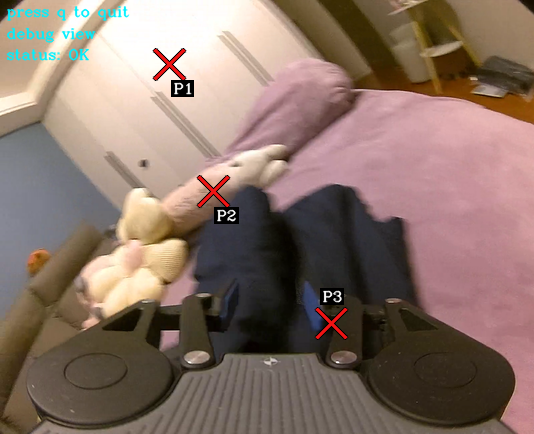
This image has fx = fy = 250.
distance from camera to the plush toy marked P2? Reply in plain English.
The image puts the plush toy marked P2 at a depth of 76.8cm.
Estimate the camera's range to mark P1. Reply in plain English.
Mark P1 has a depth from the camera of 173.2cm.
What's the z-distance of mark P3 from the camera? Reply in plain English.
From the viewpoint of this photo, mark P3 is 8.5cm away.
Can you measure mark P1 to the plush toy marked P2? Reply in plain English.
In the real scene, mark P1 and the plush toy marked P2 are separated by 176.9cm, point to point.
